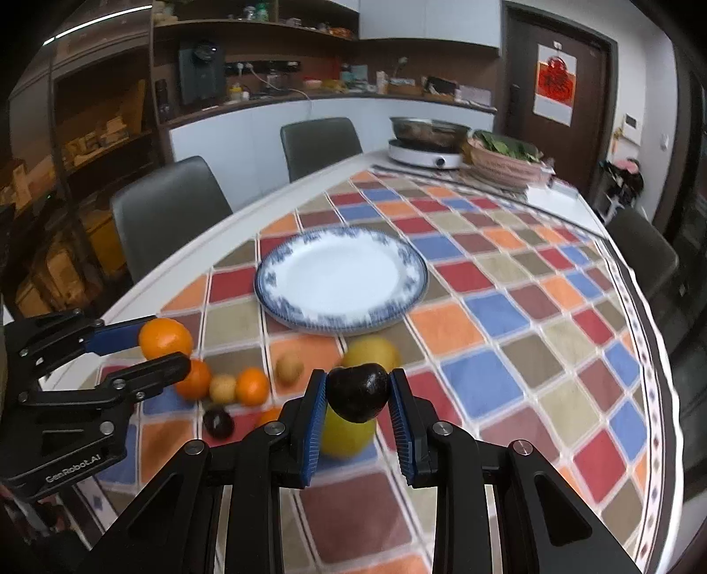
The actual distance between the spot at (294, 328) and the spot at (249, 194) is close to 104 cm.
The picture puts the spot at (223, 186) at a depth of 94 cm.
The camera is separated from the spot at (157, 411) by 20 cm.
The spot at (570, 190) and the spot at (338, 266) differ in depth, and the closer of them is the spot at (338, 266).
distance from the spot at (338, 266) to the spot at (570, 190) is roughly 97 cm
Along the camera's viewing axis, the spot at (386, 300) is 31 cm out.
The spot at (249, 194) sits 108 cm from the camera.
